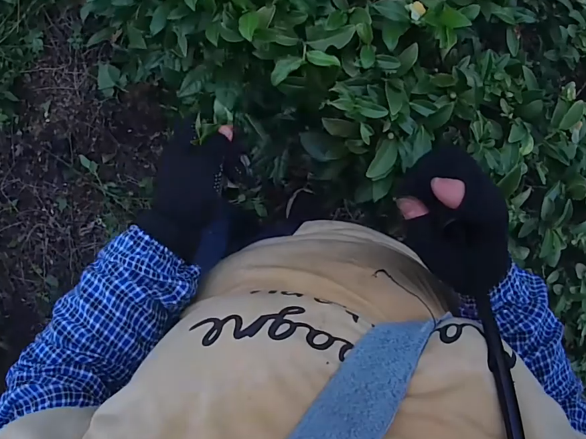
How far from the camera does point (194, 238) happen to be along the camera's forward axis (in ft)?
1.237

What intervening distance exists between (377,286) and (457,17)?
0.842 ft

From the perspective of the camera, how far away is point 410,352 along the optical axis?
22.0 cm

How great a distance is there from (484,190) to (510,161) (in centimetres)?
15.8

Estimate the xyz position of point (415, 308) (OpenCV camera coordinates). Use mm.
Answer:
(94, 66, 298)

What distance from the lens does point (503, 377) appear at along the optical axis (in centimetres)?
20.1

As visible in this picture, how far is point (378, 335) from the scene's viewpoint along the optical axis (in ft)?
0.796

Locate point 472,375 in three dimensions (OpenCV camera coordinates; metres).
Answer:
(0.102, 0.083, 0.200)

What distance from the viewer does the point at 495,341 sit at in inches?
8.49

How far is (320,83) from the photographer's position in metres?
0.416

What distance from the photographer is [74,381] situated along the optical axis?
26.4 cm

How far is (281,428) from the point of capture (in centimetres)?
18.0

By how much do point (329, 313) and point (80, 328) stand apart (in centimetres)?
20.7

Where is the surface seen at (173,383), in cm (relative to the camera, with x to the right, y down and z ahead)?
(-5.7, 8.2, 18.7)

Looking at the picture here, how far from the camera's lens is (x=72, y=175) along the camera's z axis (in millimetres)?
1150
